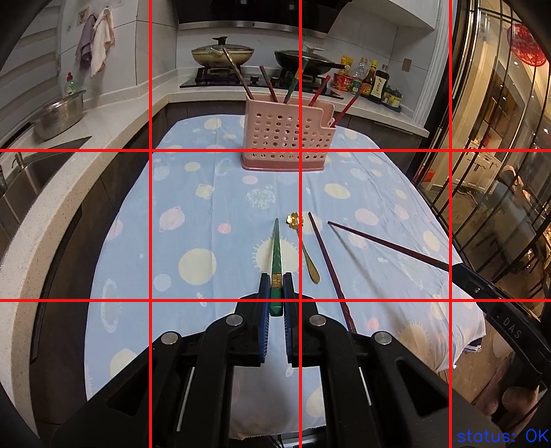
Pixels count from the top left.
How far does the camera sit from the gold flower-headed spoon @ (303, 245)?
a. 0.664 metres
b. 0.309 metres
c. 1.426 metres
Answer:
b
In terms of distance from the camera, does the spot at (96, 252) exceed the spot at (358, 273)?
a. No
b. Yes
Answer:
b
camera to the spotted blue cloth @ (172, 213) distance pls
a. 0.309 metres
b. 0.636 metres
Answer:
a
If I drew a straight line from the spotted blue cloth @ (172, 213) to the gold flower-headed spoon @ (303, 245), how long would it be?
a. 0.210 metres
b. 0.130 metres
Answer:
a
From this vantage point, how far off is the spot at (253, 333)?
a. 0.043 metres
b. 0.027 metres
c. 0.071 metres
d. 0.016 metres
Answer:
c
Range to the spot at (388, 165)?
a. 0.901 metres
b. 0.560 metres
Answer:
b
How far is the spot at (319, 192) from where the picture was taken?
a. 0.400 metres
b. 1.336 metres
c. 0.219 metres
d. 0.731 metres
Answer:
a
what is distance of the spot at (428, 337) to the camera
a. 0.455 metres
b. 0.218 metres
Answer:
b
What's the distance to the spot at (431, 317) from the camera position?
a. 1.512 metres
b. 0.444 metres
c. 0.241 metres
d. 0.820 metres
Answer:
c
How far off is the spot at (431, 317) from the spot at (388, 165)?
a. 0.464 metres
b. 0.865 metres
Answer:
a
